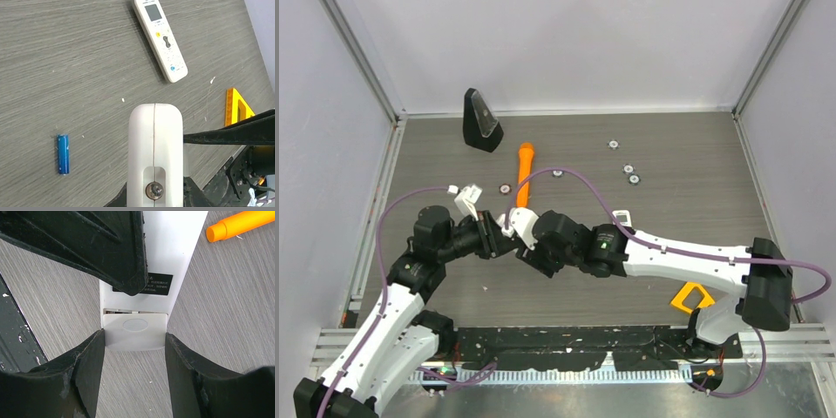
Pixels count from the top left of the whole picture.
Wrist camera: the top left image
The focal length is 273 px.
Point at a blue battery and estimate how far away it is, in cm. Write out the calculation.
Pixel: (63, 155)
Endpoints: (62, 134), (64, 174)
Size in the image = √((64 − 62)² + (174 − 134)²) = 40 px
Physical size ≈ 4.2 cm
Depth = focal length × physical size ÷ size in the image = 273 × 4.2 ÷ 40 = 28.7 cm
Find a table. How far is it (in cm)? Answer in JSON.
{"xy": [58, 62], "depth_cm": 30.4}
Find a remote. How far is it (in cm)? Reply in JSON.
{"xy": [161, 39], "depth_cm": 40.3}
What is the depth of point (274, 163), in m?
0.540
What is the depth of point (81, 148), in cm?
31.1
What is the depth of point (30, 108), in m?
0.276
